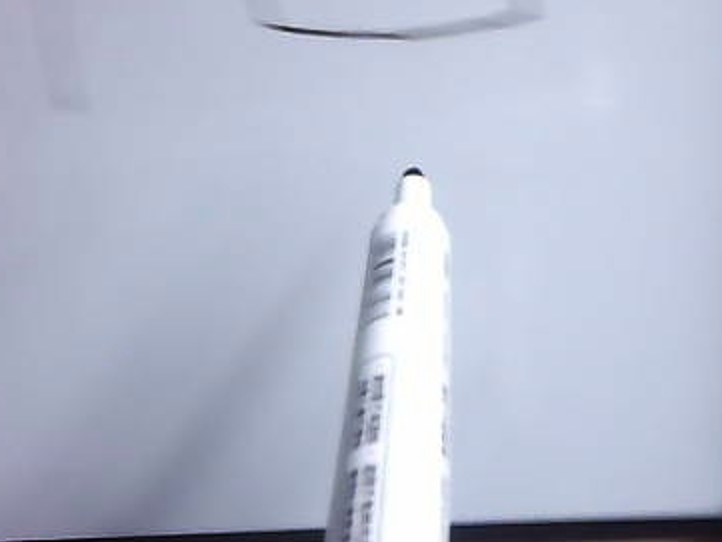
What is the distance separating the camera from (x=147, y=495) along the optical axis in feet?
1.612

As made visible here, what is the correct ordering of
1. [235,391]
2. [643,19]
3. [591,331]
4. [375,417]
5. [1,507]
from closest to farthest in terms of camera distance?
[375,417]
[643,19]
[591,331]
[235,391]
[1,507]

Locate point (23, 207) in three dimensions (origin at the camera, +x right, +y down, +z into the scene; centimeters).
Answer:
(-14.8, -2.8, 42.3)

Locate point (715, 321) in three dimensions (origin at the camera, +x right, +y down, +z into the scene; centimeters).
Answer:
(15.5, 2.2, 38.6)

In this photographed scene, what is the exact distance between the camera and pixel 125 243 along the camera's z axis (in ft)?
1.384

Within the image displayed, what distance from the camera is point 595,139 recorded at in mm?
358

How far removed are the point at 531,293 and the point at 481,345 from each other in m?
0.036

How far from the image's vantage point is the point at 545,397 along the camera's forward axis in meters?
0.420

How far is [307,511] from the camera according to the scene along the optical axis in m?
0.479

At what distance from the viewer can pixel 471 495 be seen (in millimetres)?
455

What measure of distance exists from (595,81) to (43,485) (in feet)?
1.152

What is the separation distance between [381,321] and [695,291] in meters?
0.283

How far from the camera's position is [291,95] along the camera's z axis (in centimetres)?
37.4

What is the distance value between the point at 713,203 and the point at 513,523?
0.196 m

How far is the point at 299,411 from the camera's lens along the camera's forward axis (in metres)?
0.449

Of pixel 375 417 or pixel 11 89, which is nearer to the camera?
pixel 375 417
